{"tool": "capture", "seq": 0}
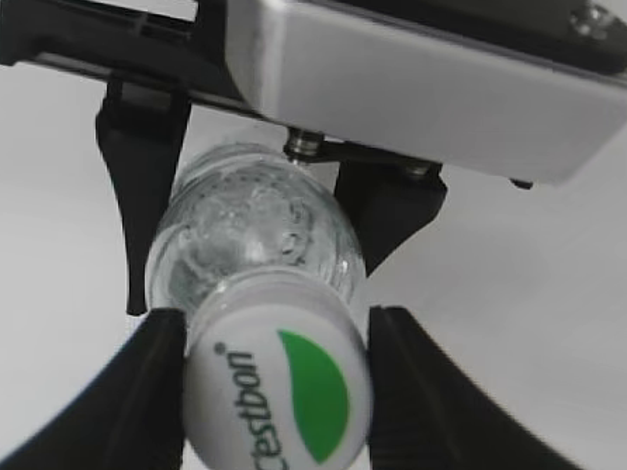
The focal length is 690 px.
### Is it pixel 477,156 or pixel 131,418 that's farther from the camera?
pixel 477,156

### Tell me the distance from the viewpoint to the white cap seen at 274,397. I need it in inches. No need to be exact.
4 inches

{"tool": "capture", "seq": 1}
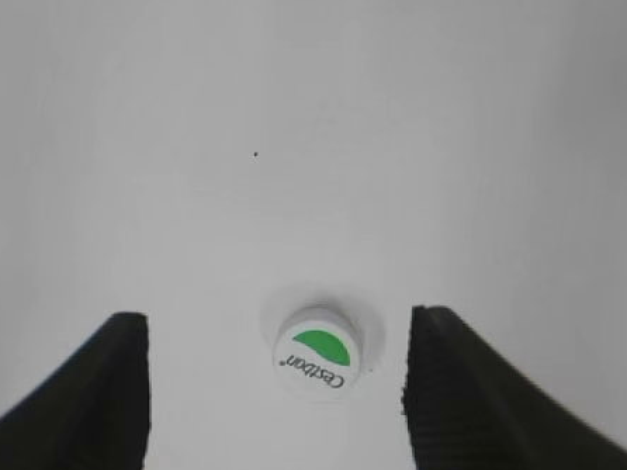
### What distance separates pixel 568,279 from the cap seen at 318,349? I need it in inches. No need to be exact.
3 inches

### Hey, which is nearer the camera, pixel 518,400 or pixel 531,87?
pixel 518,400

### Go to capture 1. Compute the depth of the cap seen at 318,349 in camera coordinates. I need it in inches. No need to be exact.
9 inches

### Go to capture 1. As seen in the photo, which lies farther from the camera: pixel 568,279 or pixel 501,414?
pixel 568,279

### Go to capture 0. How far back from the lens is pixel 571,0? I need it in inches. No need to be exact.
5 inches

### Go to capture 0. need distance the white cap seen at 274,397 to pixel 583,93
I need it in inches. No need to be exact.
3 inches

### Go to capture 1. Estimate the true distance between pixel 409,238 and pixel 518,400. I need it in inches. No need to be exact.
6 inches

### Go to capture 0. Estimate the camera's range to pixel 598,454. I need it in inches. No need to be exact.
12 inches

